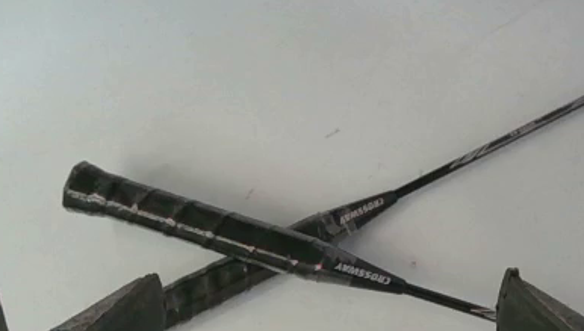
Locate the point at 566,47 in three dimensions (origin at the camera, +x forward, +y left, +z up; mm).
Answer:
(464, -198, 85)

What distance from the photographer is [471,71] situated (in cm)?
46.0

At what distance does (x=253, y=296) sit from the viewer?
0.405m

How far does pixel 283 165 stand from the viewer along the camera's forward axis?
438mm

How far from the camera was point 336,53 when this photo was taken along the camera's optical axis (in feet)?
1.541

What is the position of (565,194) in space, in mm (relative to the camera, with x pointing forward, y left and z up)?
(421, -181, -19)

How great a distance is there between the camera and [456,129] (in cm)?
44.3

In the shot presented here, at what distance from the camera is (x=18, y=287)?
0.416 metres

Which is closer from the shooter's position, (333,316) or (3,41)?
(333,316)

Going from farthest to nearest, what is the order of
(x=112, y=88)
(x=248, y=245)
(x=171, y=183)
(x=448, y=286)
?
(x=112, y=88) → (x=171, y=183) → (x=448, y=286) → (x=248, y=245)

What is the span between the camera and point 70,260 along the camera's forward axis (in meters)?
0.420

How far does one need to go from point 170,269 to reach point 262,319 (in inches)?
2.65

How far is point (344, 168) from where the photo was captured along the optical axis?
0.436m

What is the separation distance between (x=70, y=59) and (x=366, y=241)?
24.6 cm

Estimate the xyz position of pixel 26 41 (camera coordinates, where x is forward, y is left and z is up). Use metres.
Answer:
(0.486, 0.189, 0.087)

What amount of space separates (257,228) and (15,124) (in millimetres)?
198

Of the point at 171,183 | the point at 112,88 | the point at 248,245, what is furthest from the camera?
the point at 112,88

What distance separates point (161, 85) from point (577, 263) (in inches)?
11.96

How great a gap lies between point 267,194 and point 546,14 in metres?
0.245

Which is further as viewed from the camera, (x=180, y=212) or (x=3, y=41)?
(x=3, y=41)

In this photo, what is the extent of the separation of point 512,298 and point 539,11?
0.394 m

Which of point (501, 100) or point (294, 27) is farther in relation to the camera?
point (294, 27)

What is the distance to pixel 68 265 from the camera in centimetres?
41.9
